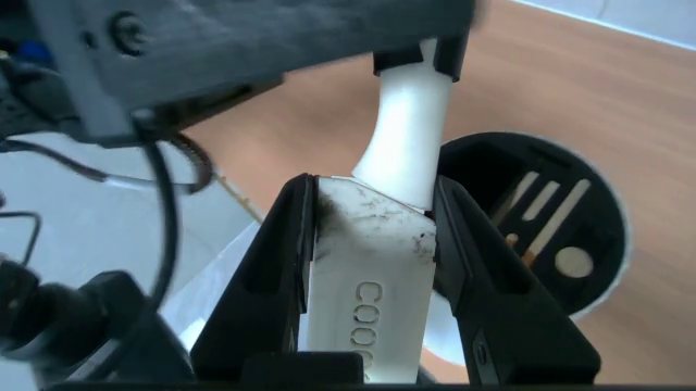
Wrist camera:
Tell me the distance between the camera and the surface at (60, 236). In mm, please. 1043 millimeters
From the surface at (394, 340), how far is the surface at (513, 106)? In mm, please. 493 millimeters
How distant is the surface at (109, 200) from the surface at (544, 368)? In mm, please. 1261 millimeters
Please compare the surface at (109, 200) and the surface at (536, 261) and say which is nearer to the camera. The surface at (536, 261)
